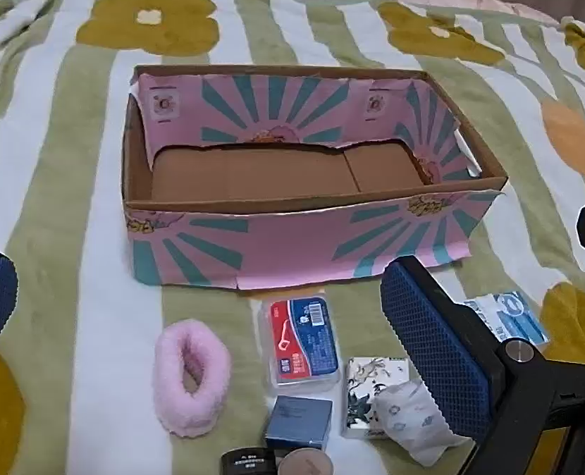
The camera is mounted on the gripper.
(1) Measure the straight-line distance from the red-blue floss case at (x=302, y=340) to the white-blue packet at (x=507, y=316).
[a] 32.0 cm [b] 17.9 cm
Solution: b
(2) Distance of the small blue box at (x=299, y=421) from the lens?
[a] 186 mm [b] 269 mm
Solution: b
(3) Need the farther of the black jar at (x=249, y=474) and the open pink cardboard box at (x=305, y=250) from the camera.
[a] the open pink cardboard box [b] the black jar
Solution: a
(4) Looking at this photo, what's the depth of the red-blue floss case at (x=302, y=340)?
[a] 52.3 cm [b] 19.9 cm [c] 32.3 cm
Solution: c
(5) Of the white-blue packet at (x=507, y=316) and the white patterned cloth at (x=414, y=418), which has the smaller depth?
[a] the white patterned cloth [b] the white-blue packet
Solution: a
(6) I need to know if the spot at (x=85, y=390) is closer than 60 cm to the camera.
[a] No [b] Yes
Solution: b
